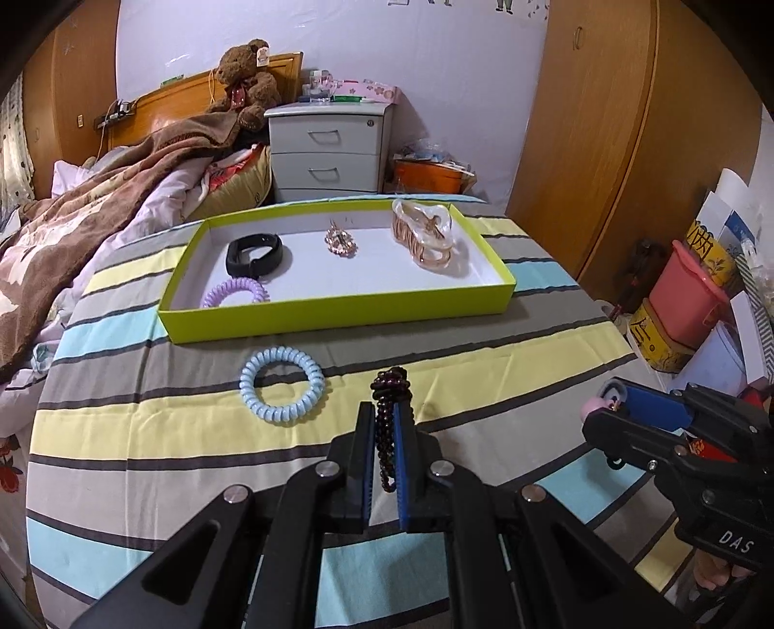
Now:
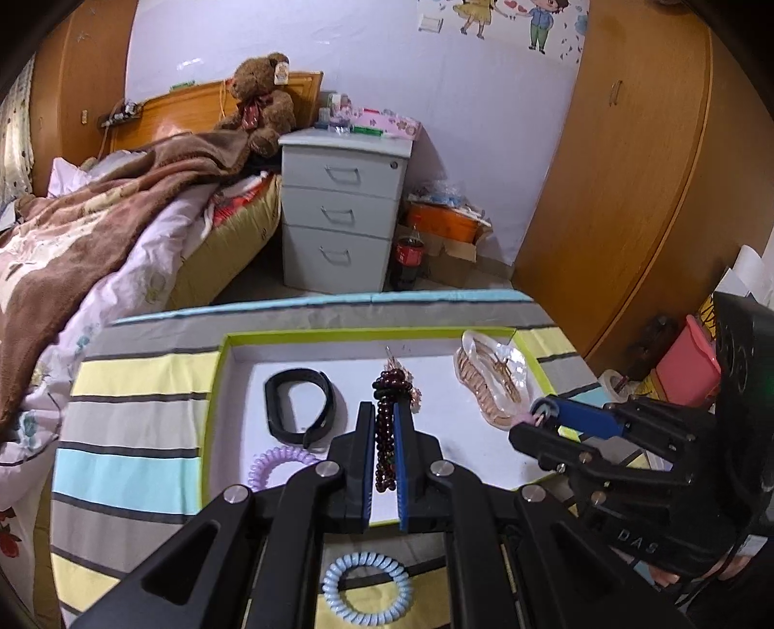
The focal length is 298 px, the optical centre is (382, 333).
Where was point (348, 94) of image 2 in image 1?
[328, 69]
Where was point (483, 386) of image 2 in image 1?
[410, 233]
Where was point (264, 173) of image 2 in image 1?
[254, 145]
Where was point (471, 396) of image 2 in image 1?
[406, 251]
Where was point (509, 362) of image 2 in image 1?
[435, 217]
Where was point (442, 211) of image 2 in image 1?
[426, 166]
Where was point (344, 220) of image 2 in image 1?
[330, 177]
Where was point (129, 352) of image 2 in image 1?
[132, 257]
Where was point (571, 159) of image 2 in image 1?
[546, 107]
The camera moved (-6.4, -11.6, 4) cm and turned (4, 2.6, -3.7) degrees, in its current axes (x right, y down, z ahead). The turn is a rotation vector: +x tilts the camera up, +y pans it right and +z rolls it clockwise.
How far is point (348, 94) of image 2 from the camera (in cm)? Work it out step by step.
Same point in image 1: (328, 69)
Lens distortion: too large to triangulate
Estimated depth ≈ 95.9 cm
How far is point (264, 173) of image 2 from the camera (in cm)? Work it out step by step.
Same point in image 1: (254, 145)
Lens distortion: too large to triangulate
Estimated depth ≈ 84.3 cm
